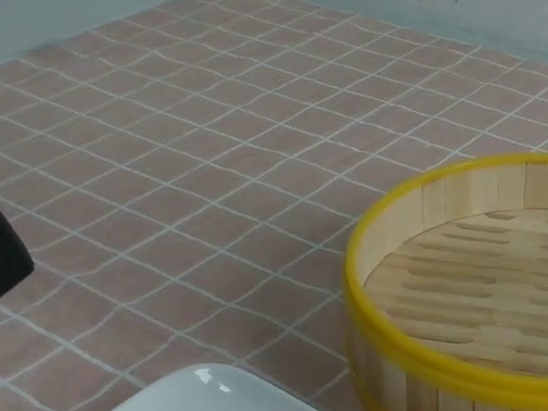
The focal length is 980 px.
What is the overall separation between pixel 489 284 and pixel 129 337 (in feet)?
0.71

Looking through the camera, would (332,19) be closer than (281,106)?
No

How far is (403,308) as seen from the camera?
1.760 ft

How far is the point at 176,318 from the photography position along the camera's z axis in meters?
0.61

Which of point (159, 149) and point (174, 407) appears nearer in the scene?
point (174, 407)

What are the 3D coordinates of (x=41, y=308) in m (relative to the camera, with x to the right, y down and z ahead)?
(-0.141, 0.064, 0.640)

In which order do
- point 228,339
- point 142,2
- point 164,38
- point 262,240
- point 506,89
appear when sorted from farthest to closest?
point 142,2 > point 164,38 > point 506,89 > point 262,240 > point 228,339

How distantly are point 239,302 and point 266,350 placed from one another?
54mm

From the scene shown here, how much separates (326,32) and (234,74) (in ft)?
0.41

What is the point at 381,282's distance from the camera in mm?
548

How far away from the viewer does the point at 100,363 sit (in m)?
0.58

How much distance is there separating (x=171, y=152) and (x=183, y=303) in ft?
0.69

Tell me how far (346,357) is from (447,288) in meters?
0.07

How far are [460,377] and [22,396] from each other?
0.26 metres

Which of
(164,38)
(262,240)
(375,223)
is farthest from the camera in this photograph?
(164,38)

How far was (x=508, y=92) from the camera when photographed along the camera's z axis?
2.756ft

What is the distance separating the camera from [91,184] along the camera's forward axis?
77.8cm

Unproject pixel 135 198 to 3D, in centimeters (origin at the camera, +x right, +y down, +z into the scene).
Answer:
(-10.0, -0.4, 74.9)

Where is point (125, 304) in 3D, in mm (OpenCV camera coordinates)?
(-91, 62, 631)

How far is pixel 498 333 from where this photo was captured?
1.663 feet

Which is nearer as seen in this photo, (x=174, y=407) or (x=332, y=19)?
(x=174, y=407)

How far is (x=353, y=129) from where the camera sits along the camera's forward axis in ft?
2.65

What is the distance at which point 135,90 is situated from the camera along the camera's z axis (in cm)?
92.2
